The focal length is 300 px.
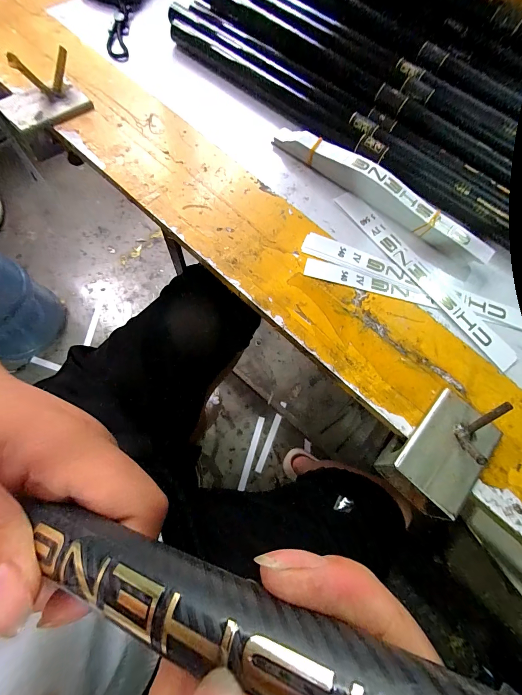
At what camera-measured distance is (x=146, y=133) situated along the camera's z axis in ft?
1.059

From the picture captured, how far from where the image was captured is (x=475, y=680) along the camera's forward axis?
0.700 meters

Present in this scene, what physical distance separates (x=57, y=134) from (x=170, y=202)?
149mm

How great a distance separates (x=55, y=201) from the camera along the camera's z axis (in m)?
1.161

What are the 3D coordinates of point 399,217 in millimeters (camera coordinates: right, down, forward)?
(141, -132, 303)

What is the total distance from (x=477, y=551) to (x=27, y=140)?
114.4cm

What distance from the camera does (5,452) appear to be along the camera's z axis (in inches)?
3.91

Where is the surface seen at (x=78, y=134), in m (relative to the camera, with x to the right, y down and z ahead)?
(-0.192, -0.224, 0.313)

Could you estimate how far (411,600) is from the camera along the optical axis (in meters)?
0.798

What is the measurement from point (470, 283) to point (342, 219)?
14.1 centimetres

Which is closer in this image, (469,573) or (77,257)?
(469,573)

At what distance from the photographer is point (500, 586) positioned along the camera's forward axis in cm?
70.1

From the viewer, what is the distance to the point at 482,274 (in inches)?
11.70

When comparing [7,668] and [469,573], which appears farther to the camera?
[469,573]

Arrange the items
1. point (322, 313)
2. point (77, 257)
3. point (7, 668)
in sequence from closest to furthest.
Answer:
1. point (7, 668)
2. point (322, 313)
3. point (77, 257)

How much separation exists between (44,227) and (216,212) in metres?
1.142

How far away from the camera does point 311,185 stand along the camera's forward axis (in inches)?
12.52

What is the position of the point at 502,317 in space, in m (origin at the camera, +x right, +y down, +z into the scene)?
(0.230, -0.029, 0.284)

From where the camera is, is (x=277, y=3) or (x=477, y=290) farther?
(x=277, y=3)

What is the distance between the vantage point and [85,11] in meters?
0.386

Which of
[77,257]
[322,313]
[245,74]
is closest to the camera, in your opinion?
[322,313]

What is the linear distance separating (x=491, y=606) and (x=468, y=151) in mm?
965

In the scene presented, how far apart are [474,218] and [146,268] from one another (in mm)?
1014
